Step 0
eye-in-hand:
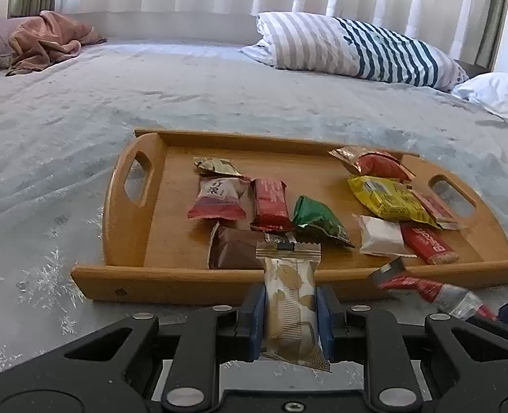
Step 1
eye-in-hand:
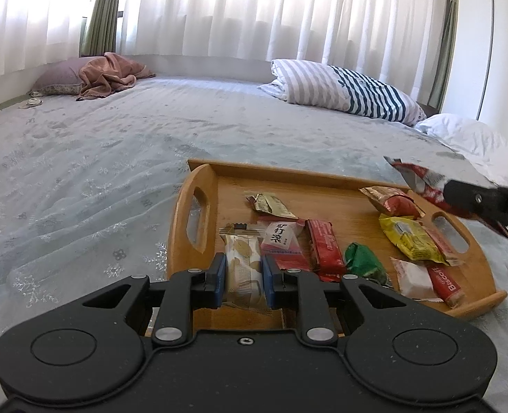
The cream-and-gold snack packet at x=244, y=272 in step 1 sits 14 centimeters from the camera.
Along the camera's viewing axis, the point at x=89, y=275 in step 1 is 17 centimeters out.
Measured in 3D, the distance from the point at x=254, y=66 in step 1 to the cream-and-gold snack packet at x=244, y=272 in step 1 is 156 centimeters.
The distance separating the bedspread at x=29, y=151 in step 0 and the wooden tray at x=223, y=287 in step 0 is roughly 32 centimeters.
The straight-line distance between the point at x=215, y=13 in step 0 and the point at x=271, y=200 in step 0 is 150 centimeters.
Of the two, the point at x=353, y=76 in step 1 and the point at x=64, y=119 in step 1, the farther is the point at x=353, y=76 in step 1.
